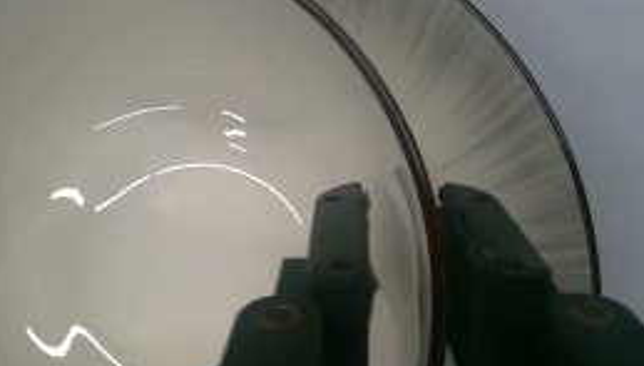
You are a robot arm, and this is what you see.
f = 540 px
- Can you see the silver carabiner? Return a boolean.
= false
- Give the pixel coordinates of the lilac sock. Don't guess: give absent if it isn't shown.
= absent
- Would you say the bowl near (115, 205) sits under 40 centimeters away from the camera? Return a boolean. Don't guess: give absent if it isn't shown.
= true
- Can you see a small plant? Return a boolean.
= false
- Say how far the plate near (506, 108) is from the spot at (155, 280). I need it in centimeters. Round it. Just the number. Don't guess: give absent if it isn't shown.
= 10
